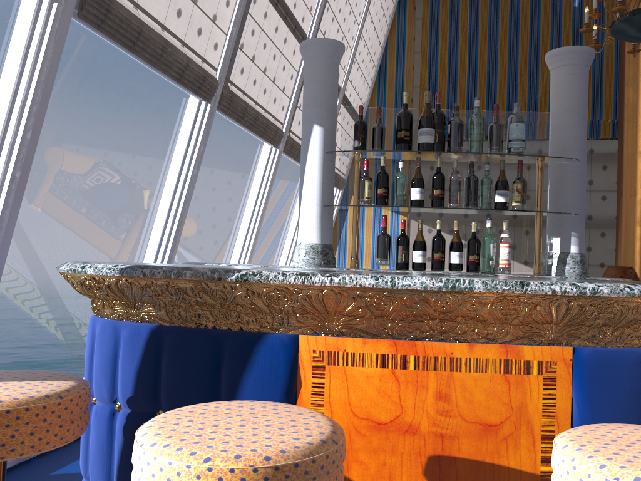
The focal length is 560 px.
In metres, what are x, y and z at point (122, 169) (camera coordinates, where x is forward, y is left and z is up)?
(24.17, 9.15, 3.35)

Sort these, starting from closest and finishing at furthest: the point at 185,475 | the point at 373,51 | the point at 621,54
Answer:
the point at 185,475
the point at 621,54
the point at 373,51

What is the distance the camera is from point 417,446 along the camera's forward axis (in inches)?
55.4

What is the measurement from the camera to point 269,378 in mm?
1443

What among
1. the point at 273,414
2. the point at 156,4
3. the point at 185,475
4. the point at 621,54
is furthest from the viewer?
the point at 621,54

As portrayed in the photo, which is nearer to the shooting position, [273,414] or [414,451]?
[273,414]

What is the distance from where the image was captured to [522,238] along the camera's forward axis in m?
2.76

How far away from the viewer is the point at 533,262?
9.03 feet

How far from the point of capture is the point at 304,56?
280 cm

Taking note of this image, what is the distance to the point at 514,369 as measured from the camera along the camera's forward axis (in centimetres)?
141

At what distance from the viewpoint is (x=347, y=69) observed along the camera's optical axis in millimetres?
6721

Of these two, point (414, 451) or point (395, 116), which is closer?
point (414, 451)

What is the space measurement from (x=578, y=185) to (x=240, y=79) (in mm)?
2572

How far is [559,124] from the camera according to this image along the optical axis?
2.75m

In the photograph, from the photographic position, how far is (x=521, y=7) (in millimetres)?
7645

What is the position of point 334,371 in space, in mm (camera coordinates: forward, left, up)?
(1432, -6, -321)

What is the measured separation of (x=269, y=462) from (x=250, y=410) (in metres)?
0.25

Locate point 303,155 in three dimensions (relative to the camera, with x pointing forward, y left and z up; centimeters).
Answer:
(277, 15, 46)

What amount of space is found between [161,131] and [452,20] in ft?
65.4

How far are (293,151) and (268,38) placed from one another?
1.40m

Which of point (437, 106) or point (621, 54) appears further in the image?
point (621, 54)

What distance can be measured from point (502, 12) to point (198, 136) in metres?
5.65

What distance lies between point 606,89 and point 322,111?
20.0 feet
